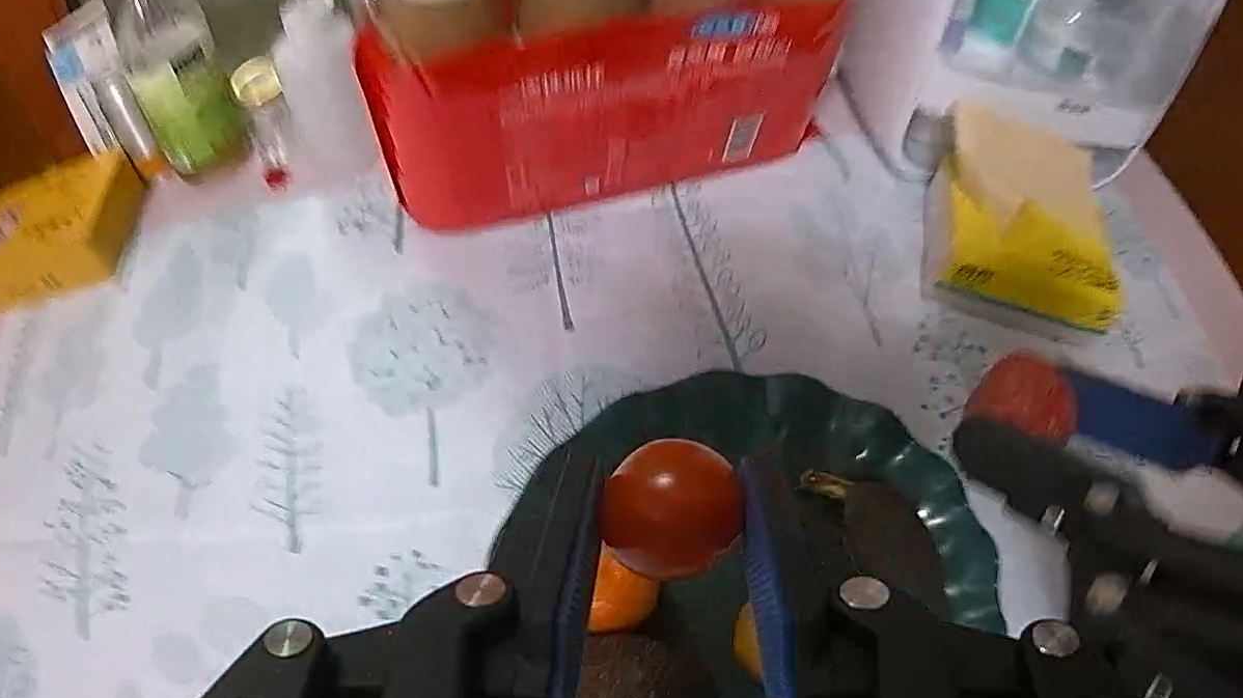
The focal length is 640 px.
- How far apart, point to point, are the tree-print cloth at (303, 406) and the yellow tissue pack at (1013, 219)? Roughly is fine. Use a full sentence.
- The Euclidean distance from the tree-print cloth at (303, 406) to the yellow tissue pack at (1013, 219) measures 17 inches.
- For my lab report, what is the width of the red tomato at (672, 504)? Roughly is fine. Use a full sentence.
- The estimated width of the red tomato at (672, 504) is 1 inch.
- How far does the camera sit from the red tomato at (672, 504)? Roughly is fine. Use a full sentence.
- The estimated depth of the red tomato at (672, 504) from the camera is 4 inches.
